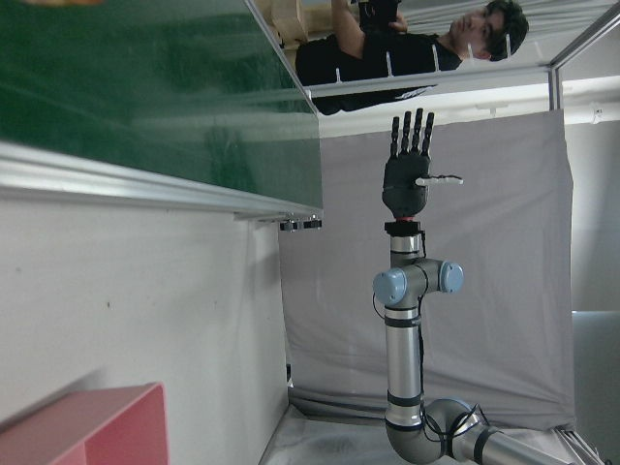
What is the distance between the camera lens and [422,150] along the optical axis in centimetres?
95.8

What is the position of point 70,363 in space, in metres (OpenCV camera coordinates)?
(-0.274, 0.149, 0.506)

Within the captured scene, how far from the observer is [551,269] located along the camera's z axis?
1391 millimetres

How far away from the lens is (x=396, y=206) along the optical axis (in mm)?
958

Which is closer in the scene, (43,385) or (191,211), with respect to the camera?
(43,385)

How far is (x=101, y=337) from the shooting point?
563 mm

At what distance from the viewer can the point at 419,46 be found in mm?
1518

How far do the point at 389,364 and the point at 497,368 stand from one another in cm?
65.3

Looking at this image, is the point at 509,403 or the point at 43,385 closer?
the point at 43,385

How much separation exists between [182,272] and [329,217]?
0.761 meters

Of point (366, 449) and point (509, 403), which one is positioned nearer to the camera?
point (366, 449)

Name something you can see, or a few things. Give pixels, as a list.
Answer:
- belt [225,107]

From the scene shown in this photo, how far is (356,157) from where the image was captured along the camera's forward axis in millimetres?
1452

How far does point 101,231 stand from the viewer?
1.866 feet

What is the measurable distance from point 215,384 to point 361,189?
31.07 inches

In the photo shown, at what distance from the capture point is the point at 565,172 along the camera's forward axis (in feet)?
4.471

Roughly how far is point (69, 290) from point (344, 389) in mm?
1167

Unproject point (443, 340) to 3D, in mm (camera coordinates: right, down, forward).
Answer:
(432, 355, 1465)
